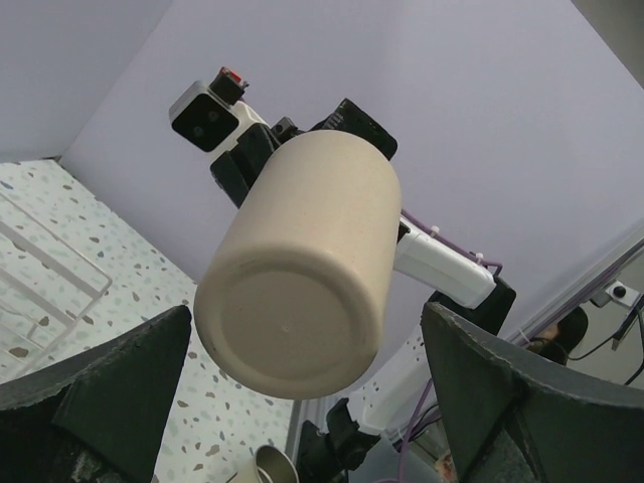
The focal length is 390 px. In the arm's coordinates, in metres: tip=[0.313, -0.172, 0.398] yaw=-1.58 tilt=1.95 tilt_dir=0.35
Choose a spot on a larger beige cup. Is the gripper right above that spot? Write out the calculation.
Larger beige cup: pixel (294, 289)
Going straight down, the gripper lands: below the image
Gap right in the image ≈ -0.016 m
Gap up in the image ≈ -0.027 m, ignoring height (the point only appears above the landing spot because of the viewpoint)
Image right, in the arm's axes = (cos(yaw), sin(yaw)) = (cos(-1.58), sin(-1.58)) = (-0.009, -1.000)
Image up, in the arm's axes = (-sin(yaw), cos(yaw)) = (1.000, -0.009)
Move = gap right × image right + gap up × image up = -0.016 × (-0.009, -1.000) + (-0.027) × (1.000, -0.009) = (-0.027, 0.016) m
Goal = tip + move = (0.313, -0.172) + (-0.027, 0.016) = (0.286, -0.156) m
Length of the move = √((-0.027)² + 0.016²) = 0.031 m
Lined up (within 0.02 m)? 0.031 ≥ 0.02, so no
